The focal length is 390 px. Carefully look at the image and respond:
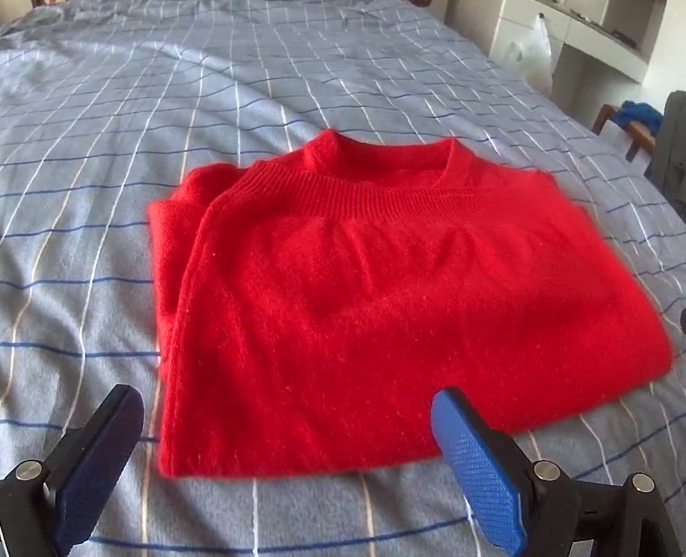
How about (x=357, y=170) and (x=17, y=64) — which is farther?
(x=17, y=64)

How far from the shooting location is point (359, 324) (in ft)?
0.614

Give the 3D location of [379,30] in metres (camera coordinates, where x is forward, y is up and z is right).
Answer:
(0.839, 0.629, 0.117)

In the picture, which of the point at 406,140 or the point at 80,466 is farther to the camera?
the point at 406,140

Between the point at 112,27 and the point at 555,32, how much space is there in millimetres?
1768

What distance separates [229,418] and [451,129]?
0.410 meters

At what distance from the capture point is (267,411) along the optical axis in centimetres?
15.7

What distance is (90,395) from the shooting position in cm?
16.1

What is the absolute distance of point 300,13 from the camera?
2.800 feet

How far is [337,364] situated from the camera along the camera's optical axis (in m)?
0.176

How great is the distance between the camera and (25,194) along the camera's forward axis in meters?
0.245

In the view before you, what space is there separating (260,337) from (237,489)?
0.072 metres

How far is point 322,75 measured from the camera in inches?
19.69

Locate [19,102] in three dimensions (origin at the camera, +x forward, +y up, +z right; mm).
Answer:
(376, 271, -466)

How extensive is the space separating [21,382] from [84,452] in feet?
0.472

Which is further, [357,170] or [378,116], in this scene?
[378,116]

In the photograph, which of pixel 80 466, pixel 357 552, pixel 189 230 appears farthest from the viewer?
pixel 189 230

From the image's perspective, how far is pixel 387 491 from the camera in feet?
0.514

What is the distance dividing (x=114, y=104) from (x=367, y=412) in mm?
458

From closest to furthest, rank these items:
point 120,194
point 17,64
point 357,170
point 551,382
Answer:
point 551,382 < point 120,194 < point 357,170 < point 17,64

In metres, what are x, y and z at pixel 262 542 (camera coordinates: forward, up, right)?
(0.132, -0.111, -0.030)

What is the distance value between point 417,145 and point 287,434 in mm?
300

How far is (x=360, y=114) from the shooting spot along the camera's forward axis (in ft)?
1.346
